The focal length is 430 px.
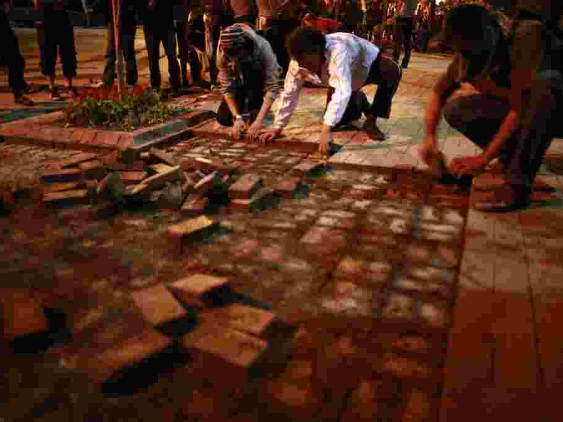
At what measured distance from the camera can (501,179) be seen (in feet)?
9.98

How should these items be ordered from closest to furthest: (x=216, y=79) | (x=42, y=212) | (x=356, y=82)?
(x=42, y=212), (x=356, y=82), (x=216, y=79)

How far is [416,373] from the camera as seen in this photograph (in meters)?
1.58

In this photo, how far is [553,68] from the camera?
269 cm

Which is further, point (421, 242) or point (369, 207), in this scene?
point (369, 207)

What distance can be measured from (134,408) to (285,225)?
60.0 inches

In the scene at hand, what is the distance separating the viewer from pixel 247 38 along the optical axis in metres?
4.46

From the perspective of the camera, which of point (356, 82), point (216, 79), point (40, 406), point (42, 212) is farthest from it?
point (216, 79)

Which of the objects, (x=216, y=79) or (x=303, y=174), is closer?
(x=303, y=174)

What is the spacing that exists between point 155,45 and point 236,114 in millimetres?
2931

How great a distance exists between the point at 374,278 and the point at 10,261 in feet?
6.38

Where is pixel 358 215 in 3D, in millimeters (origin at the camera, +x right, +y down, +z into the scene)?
(513, 33, 2872)

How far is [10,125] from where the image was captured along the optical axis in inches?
187

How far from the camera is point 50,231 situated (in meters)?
2.69

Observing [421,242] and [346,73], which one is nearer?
[421,242]

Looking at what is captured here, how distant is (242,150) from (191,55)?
4126 millimetres

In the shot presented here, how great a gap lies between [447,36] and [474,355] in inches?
72.7

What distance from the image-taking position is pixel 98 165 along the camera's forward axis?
3.50 metres

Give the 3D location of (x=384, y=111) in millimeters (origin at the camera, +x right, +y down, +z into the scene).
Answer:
(1113, -1072, 4658)

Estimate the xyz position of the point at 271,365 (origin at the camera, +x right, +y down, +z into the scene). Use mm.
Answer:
(-37, 574, 1610)

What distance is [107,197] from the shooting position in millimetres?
3030

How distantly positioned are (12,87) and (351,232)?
233 inches

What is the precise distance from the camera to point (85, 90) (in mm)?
5079
